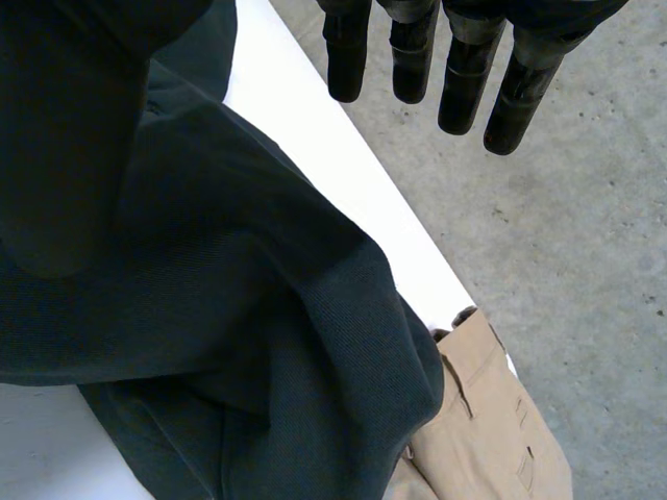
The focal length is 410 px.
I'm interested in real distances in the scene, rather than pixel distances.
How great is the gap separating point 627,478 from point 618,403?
131 mm

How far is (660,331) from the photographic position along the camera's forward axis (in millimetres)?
561

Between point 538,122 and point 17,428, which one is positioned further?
point 538,122

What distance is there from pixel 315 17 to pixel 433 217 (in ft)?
1.22

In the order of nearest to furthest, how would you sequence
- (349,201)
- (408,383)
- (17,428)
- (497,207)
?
(408,383)
(17,428)
(349,201)
(497,207)

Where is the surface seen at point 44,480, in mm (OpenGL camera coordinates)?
(-110, -90, -156)

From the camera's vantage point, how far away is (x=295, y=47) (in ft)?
2.13

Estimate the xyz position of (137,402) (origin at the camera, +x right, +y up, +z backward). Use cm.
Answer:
(-7.6, -6.2, -16.1)

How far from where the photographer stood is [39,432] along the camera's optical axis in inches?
6.40

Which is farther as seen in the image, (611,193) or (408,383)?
(611,193)

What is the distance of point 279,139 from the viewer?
0.44 m

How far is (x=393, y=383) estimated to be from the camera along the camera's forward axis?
110 millimetres

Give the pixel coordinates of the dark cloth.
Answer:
[261,343]

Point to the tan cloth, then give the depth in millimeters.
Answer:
[489, 439], 287 millimeters

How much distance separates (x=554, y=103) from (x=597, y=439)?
0.52m

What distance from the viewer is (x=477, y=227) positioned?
2.066ft

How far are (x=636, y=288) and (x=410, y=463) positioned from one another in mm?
489

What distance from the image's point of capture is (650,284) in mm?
551

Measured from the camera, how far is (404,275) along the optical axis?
504mm
